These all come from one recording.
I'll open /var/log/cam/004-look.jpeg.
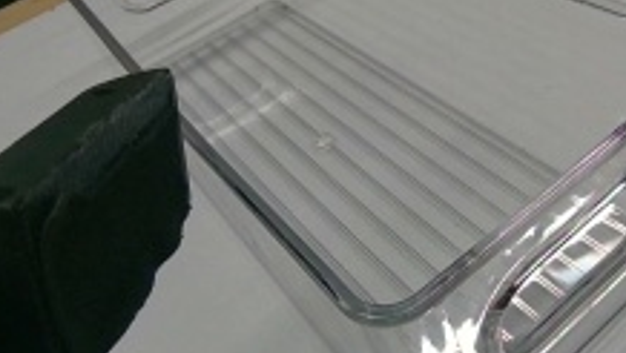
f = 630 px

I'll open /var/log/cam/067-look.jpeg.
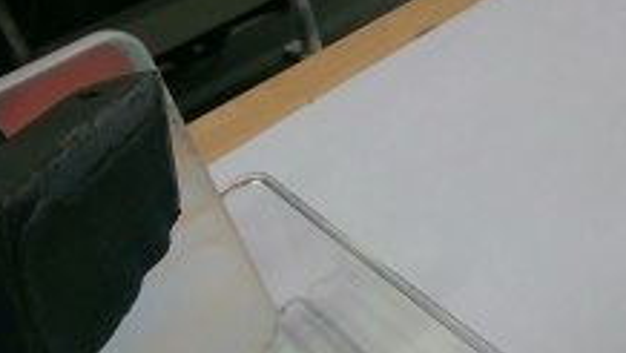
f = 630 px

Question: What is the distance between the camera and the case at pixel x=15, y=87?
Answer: 19.5 centimeters.

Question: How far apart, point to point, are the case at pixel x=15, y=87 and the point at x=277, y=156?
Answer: 22.2 centimeters.

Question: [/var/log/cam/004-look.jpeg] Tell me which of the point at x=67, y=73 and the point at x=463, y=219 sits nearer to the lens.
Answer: The point at x=463, y=219.

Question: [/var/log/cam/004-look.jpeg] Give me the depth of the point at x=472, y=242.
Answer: 19.7 centimeters.

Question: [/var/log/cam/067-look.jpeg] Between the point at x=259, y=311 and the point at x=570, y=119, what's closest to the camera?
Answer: The point at x=259, y=311.

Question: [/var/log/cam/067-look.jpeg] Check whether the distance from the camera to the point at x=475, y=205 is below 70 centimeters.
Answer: Yes.

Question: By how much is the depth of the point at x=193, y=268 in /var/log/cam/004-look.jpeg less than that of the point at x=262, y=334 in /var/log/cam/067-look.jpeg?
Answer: 5.1 centimeters.

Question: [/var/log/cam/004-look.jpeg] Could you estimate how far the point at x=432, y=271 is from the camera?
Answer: 19.4 centimeters.

